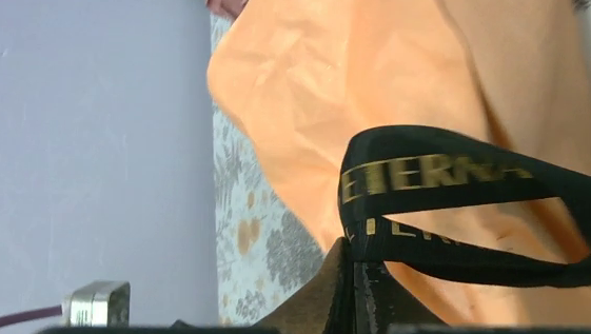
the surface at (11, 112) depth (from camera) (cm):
72
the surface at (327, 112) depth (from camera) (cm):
26
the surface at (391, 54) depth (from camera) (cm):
22
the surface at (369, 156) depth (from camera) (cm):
13
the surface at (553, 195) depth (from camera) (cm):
12
